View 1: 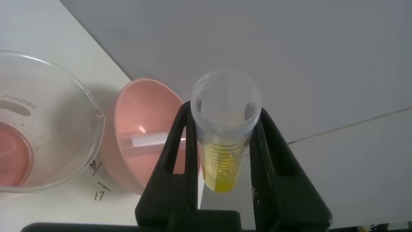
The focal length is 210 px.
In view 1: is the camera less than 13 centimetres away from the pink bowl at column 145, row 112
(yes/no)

no

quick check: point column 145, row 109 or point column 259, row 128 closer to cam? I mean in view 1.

point column 259, row 128

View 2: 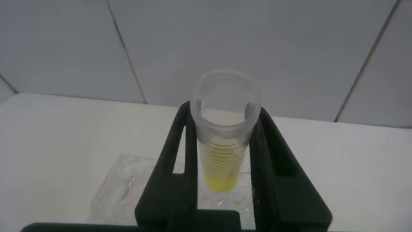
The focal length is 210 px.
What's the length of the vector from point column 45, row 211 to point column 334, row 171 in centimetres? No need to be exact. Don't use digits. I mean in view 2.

forty-six centimetres

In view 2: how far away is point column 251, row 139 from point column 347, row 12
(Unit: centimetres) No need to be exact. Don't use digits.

twenty-seven centimetres

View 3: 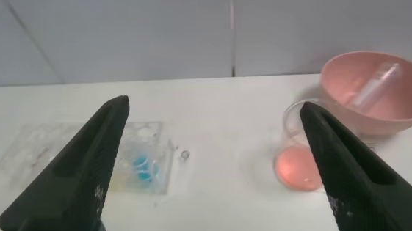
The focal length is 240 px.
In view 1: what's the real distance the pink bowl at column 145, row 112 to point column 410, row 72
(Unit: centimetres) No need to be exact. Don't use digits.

thirty-six centimetres

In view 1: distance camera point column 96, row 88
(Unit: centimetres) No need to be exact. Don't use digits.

twenty-eight centimetres

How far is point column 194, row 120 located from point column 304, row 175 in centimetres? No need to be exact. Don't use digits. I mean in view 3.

twenty centimetres

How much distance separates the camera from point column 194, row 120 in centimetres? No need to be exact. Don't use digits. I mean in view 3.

forty-four centimetres

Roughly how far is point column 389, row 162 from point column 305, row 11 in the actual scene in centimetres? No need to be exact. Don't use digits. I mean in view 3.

twenty-six centimetres

